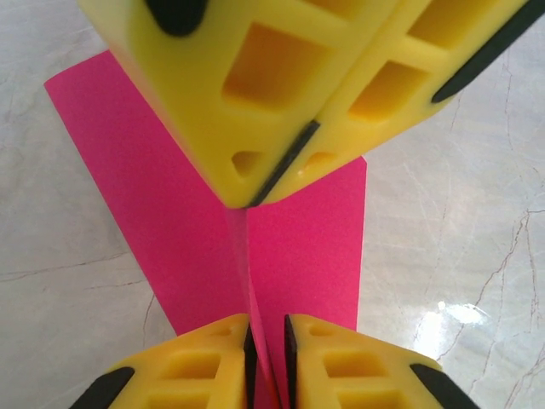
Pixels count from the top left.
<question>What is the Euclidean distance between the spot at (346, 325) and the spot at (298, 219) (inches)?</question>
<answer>1.5 inches.</answer>
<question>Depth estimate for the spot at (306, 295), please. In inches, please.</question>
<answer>4.4 inches.</answer>
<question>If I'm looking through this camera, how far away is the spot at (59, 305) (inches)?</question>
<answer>4.0 inches.</answer>
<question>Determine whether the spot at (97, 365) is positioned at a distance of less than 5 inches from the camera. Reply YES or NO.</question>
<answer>YES.</answer>
